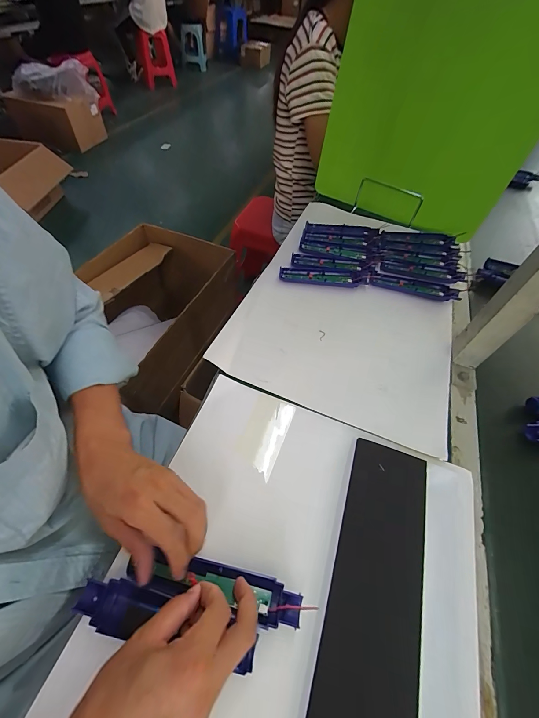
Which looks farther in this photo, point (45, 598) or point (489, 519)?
point (489, 519)

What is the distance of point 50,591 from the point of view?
28.1 cm

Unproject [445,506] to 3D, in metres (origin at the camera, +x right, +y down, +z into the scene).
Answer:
(0.214, 0.179, 0.368)

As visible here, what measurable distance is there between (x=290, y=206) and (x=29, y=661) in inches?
45.33

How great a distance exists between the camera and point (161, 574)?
12.16 inches

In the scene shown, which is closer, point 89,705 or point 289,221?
point 89,705

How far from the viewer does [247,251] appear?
1279mm

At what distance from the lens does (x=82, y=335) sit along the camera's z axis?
0.373 m

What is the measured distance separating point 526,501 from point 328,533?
1.012ft

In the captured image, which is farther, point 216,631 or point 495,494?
point 495,494

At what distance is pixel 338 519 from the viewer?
0.380m

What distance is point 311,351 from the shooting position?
1.623 feet

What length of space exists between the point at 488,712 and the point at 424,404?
12.33 inches

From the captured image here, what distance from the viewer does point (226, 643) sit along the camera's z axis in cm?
24.0

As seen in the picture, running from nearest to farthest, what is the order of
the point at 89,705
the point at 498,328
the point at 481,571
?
1. the point at 89,705
2. the point at 481,571
3. the point at 498,328

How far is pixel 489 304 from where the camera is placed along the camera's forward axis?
45.0cm

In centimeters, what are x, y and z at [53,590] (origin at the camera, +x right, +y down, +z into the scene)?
(-20.3, 21.8, 28.6)

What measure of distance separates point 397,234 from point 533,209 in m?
0.711

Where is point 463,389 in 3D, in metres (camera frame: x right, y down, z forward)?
(0.314, 0.048, 0.488)

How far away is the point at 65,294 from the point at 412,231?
738mm

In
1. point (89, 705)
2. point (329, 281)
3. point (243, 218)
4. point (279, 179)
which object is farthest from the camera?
point (243, 218)

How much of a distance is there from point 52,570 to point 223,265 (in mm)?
877

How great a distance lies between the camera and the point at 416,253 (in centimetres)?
67.7
